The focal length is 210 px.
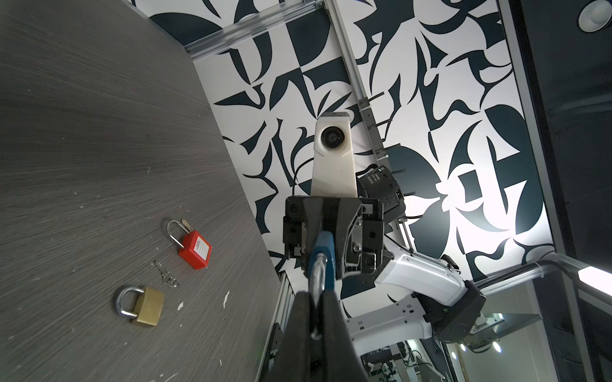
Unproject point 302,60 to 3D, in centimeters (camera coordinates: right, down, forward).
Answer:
(-3.6, -36.6, 68.1)

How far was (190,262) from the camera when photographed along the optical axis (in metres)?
0.34

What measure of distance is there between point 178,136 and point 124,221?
0.717ft

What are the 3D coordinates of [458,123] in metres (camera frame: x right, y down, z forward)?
(0.473, -0.182, 0.699)

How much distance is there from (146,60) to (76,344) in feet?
1.41

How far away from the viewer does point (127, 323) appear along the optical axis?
0.23 metres

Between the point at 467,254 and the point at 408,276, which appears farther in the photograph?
the point at 467,254

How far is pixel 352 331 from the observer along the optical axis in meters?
0.42

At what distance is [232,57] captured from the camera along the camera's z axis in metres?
0.68

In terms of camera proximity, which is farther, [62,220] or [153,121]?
[153,121]

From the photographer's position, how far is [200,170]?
46.4cm

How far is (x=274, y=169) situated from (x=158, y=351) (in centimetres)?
52.6

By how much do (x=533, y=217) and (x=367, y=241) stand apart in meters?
0.88

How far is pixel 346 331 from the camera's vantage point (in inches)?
2.71

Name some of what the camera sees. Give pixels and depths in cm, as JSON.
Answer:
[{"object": "loose key", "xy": [166, 276], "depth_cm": 29.1}, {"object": "brass padlock", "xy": [147, 306], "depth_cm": 24.4}, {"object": "shackle", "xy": [319, 274], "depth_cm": 9.4}]

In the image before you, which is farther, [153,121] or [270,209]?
[270,209]

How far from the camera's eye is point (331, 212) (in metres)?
0.20

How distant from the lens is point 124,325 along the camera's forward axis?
223 millimetres
